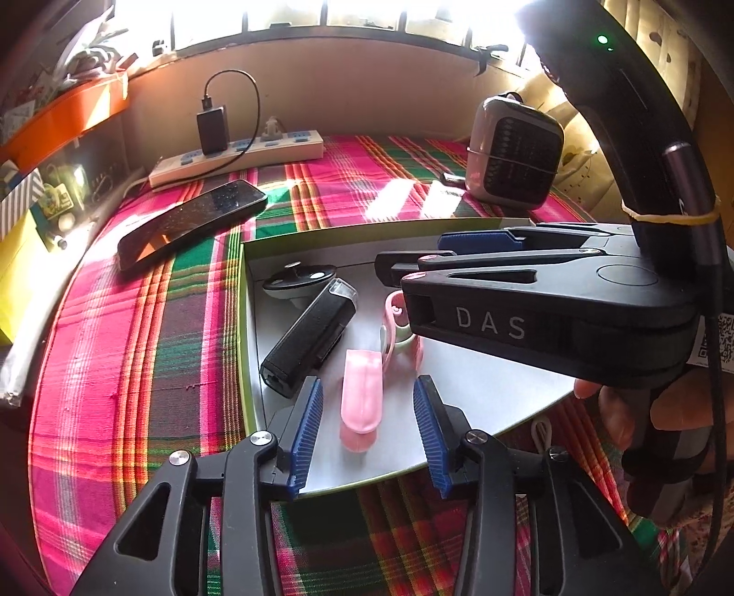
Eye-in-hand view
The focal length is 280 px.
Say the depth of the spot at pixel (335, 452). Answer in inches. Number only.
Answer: 4.9
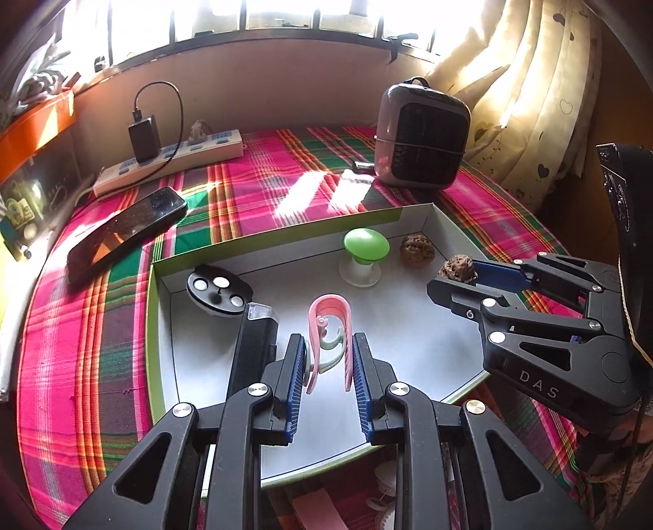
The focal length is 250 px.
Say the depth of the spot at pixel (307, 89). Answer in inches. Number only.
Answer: 15.8
